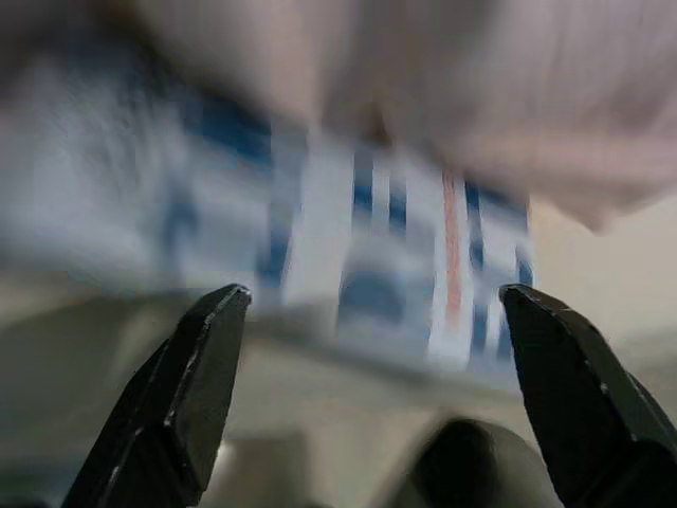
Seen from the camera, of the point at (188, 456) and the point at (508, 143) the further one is the point at (508, 143).
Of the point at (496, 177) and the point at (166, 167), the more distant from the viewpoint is the point at (496, 177).
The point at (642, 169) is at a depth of 192 mm.
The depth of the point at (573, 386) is 78 mm.
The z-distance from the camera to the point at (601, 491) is 70 mm.
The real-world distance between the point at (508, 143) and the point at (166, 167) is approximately 124 mm.
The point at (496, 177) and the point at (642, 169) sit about 68 mm from each other.
